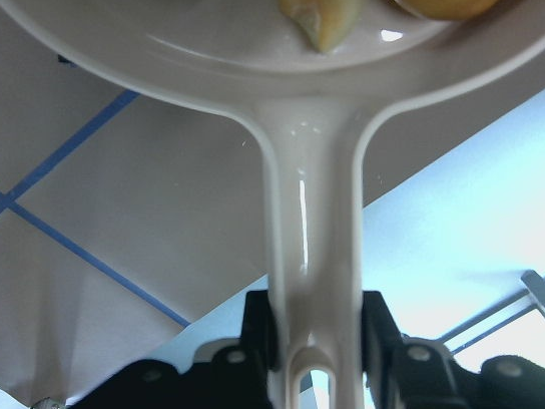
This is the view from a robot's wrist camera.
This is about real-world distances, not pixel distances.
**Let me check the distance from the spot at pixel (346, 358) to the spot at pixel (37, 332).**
approx. 49.5cm

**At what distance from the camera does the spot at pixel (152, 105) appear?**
approx. 40.7cm

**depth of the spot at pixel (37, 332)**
approx. 53.5cm

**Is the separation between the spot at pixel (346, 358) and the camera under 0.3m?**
yes

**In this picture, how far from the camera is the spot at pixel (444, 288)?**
approx. 162.8cm

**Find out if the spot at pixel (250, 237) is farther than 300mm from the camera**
yes

